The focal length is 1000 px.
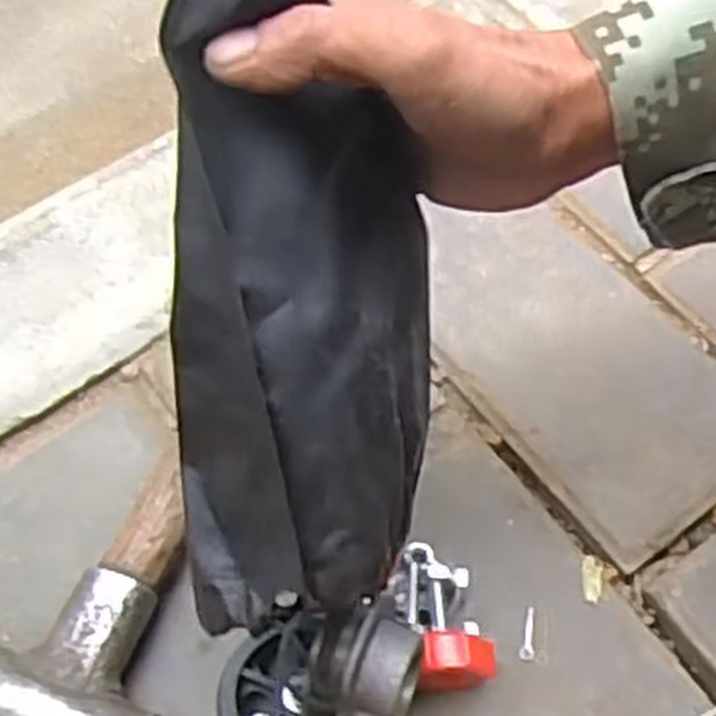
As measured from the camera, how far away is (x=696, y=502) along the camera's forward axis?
48.6 cm

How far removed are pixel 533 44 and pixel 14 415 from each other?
1.091 ft

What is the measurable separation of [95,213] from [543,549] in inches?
12.63

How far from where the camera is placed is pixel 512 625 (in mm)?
455

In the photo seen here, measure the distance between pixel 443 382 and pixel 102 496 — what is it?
0.596 ft

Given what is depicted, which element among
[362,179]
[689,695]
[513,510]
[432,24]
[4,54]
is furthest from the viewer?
[4,54]

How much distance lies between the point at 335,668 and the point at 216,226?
7.30 inches

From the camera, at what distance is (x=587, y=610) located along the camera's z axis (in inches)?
18.09

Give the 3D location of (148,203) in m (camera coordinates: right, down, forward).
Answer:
(-0.125, -0.092, 0.589)

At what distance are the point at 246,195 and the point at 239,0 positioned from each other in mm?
57

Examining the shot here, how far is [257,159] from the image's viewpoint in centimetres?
30.8

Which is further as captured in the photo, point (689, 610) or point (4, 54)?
point (4, 54)

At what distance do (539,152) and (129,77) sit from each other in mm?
659

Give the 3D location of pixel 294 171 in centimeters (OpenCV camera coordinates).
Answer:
(-2.0, -5.9, 31.4)

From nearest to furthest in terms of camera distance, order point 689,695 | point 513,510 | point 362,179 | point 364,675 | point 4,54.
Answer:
1. point 362,179
2. point 364,675
3. point 689,695
4. point 513,510
5. point 4,54

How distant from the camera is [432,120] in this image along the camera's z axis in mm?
310

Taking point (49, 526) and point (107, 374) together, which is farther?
point (107, 374)

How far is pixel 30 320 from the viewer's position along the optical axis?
0.55 m

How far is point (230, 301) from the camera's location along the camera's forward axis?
0.30 m

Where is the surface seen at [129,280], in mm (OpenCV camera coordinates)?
(-129, -44, 562)

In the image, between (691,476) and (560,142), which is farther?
(691,476)

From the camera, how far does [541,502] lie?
49.1 cm

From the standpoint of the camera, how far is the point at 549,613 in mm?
459
